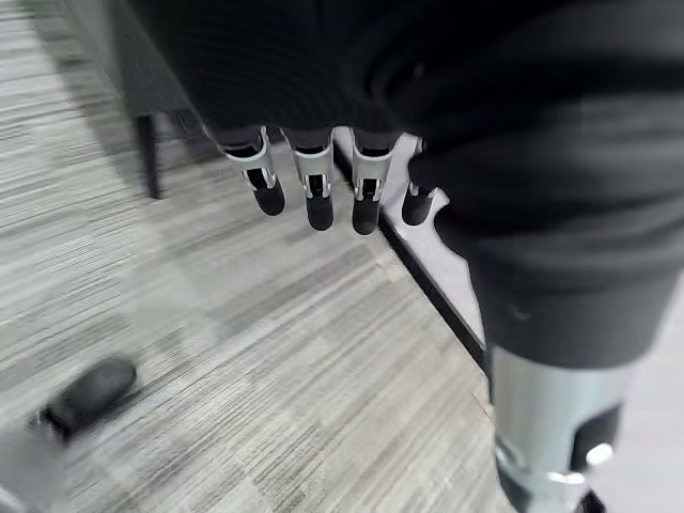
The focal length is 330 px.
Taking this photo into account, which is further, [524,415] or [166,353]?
[166,353]

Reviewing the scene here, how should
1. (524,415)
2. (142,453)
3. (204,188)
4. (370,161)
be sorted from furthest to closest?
(204,188) > (142,453) > (370,161) > (524,415)

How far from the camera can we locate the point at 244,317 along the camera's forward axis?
0.61 m

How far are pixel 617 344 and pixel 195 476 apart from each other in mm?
593

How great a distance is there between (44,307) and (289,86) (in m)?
0.62

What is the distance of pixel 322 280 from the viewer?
2.312ft

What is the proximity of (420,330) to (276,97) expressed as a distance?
73.4 centimetres

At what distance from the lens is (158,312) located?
0.56 metres

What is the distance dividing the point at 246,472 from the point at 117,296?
1.136 feet

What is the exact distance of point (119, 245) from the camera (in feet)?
1.86

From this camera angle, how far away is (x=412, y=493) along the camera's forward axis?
2.049 ft

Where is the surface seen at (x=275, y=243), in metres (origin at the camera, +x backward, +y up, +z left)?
(-0.690, 0.069, 0.153)

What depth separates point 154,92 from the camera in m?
0.37

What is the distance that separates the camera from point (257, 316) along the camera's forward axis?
621 mm

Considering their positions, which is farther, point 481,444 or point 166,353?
point 481,444

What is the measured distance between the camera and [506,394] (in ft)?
0.26

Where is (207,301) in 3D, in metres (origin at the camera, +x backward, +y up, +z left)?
(-0.594, -0.045, 0.250)

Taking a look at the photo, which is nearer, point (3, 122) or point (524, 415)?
point (524, 415)

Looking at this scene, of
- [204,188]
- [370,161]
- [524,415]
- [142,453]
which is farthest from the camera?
[204,188]

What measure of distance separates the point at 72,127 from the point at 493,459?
1043mm

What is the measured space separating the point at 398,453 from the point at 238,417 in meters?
0.30

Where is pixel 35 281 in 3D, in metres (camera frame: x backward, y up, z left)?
(-0.503, -0.007, 0.468)

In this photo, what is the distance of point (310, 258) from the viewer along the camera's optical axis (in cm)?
71.2
